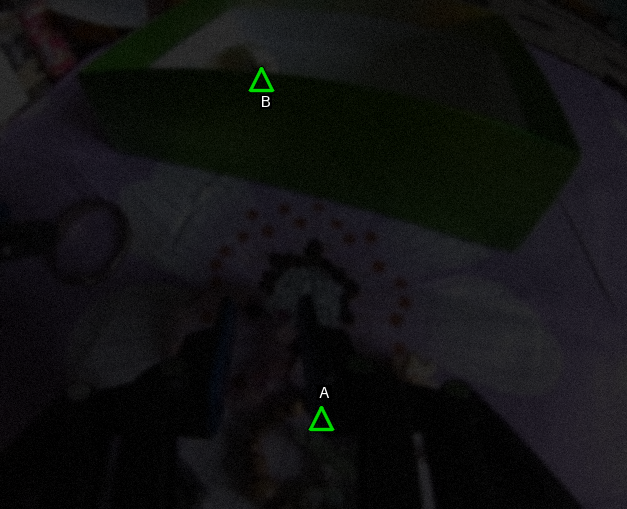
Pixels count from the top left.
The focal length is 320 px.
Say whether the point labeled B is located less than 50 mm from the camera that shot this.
No

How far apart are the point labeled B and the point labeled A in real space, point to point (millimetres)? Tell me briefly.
About 123 mm, straight-line.

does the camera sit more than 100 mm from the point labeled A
No

